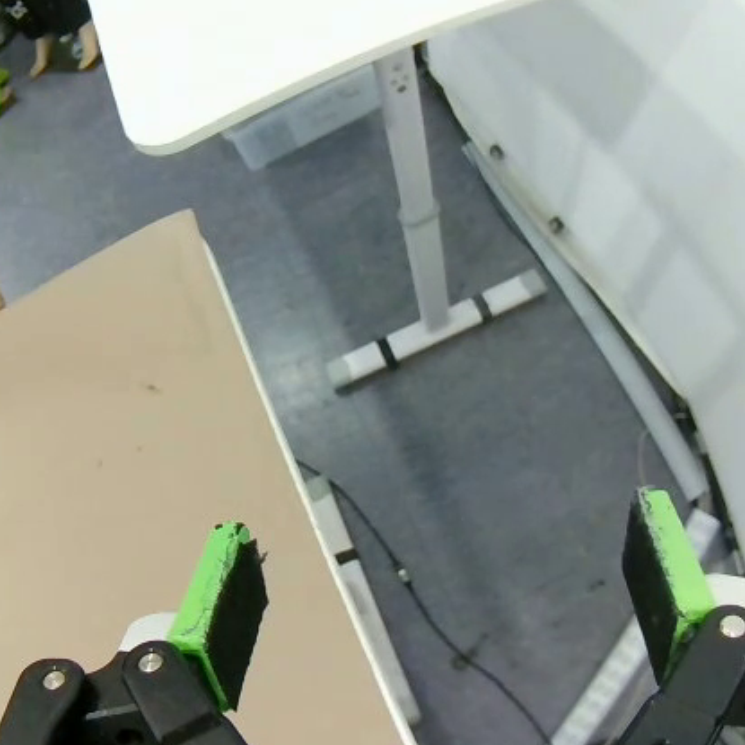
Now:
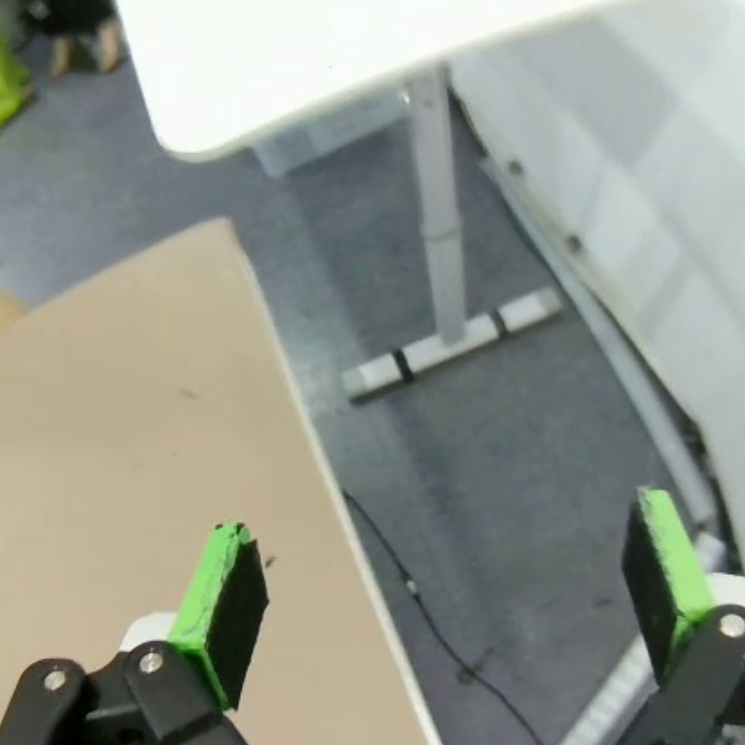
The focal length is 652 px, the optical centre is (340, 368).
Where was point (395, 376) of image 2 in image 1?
[380, 363]
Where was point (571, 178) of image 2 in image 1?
[551, 160]
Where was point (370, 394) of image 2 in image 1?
[355, 382]
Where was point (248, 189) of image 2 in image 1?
[228, 182]
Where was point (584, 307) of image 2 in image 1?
[568, 289]
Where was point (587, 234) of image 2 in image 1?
[570, 215]
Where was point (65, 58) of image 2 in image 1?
[44, 57]
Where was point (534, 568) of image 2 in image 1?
[526, 552]
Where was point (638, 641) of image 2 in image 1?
[634, 625]
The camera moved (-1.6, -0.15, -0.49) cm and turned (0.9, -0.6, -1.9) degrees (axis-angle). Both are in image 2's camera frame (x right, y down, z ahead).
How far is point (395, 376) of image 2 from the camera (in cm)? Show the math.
Same point in image 1: (380, 363)
Lens distortion: small
Without the rotation = (380, 363) rotated by (-0.9, 0.6, 1.9) degrees = (387, 375)
Parallax in x = 387 - 395 = -8 px, too small to triangulate
Depth: about 142.4 cm
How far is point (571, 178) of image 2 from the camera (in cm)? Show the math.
Same point in image 1: (551, 160)
Lens distortion: too large to triangulate
Depth: about 117.6 cm
